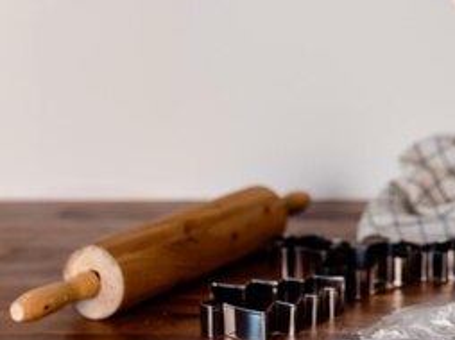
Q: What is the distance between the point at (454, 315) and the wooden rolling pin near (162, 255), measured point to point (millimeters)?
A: 249
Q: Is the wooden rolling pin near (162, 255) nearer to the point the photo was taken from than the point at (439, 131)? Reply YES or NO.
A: YES
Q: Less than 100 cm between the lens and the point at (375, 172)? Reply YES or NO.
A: NO
